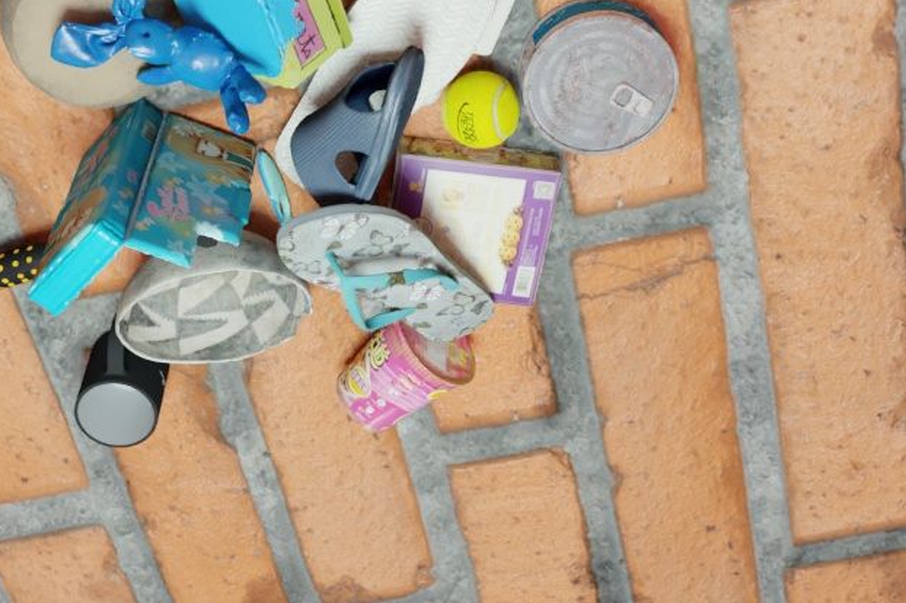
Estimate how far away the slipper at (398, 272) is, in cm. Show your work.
Opposite edges: (309, 211), (463, 337)
True span across the view ≈ 16.7 cm
Apparent span = sqrt((463 - 309)^2 + (337 - 211)^2) = 199 px
Focal length ≈ 1340 px
Distance from the camera = focal length * true span / apparent span = 1340 * 16.7 / 199 = 112.5 cm
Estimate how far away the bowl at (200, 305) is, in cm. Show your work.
Opposite edges: (116, 333), (304, 282)
True span across the view ≈ 17.7 cm
Apparent span = sqrt((304 - 116)^2 + (333 - 282)^2) = 195 px
Distance from the camera = focal length * true span / apparent span = 1340 * 17.7 / 195 = 121.6 cm
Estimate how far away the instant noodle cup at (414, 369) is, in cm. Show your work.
Opposite edges: (345, 407), (468, 337)
True span across the view ≈ 13.4 cm
Apparent span = sqrt((468 - 345)^2 + (407 - 337)^2) = 142 px
Distance from the camera = focal length * true span / apparent span = 1340 * 13.4 / 142 = 126.5 cm
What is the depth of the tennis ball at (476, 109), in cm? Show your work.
Opposite edges: (481, 69), (481, 149)
True span across the view ≈ 6.8 cm
Apparent span = 149 - 69 = 80 px
Distance from the camera = focal length * true span / apparent span = 1340 * 6.8 / 80 = 113.9 cm
